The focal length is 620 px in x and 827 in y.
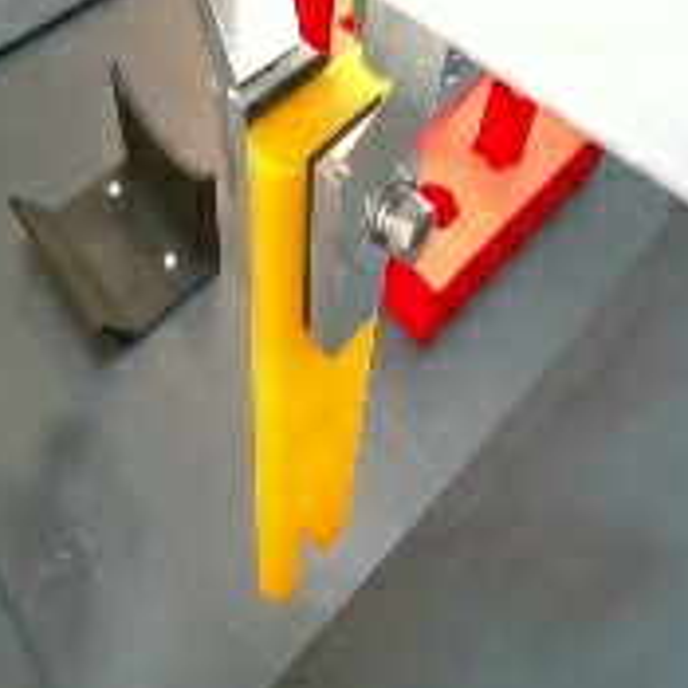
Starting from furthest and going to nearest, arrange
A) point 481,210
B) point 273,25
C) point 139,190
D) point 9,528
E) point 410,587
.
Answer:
point 139,190 > point 481,210 > point 9,528 > point 410,587 > point 273,25

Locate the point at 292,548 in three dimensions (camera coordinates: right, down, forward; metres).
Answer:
(-0.018, 0.054, 0.211)

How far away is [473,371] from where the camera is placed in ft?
1.484

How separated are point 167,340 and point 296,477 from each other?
27.4cm

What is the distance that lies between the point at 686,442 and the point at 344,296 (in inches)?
10.02

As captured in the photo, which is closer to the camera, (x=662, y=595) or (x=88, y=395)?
(x=662, y=595)

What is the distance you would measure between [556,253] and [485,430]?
0.474ft

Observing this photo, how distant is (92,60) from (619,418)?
49.6 centimetres

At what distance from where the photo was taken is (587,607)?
272 millimetres

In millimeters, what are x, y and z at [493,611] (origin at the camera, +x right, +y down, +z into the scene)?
(71, 97, 297)

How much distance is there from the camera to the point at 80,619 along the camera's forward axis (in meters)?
0.344

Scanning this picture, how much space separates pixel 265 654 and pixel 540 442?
0.193m

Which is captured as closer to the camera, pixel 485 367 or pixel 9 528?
pixel 9 528

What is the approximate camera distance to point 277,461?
0.180 meters

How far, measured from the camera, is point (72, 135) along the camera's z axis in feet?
1.704

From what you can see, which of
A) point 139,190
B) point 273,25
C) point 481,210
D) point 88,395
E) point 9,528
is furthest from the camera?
point 139,190

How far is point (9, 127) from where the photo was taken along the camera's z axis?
0.517m

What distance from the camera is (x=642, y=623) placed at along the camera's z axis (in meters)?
0.253

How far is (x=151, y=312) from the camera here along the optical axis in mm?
439

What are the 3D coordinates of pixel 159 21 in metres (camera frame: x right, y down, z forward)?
(-0.180, -0.235, 0.596)

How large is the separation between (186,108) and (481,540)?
0.382m

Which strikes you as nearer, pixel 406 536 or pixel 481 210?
pixel 406 536

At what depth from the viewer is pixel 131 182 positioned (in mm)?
492
